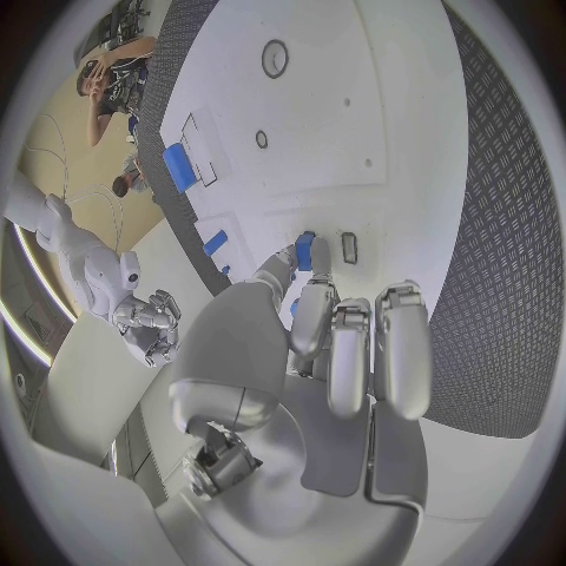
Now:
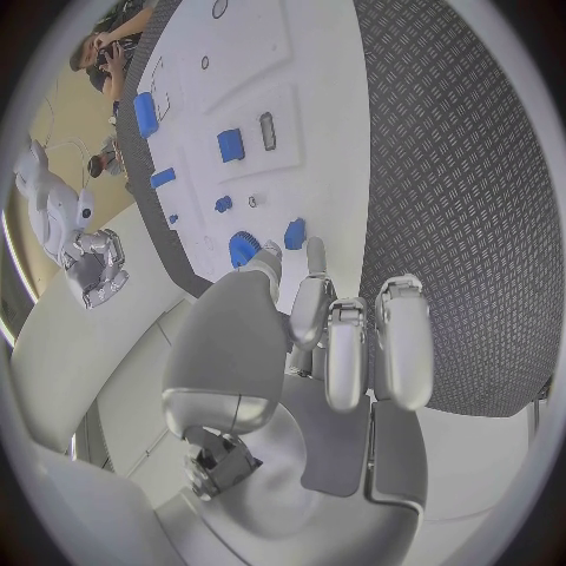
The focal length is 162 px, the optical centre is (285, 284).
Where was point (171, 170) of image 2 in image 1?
[223, 233]
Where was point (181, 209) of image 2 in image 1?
[233, 263]
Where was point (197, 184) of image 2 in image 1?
[256, 253]
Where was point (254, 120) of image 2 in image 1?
[332, 228]
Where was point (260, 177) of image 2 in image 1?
[334, 275]
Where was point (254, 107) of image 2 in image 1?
[333, 216]
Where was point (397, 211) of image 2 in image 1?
[451, 319]
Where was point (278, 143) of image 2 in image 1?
[359, 259]
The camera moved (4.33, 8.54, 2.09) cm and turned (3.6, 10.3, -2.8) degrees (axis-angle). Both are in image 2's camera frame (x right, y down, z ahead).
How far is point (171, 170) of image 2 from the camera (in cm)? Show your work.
Match in image 1: (223, 233)
Lens distortion: too large to triangulate
Depth by eye: about 18.3 cm
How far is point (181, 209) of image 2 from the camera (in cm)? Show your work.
Match in image 1: (233, 263)
Lens distortion: too large to triangulate
Depth by eye: about 23.4 cm
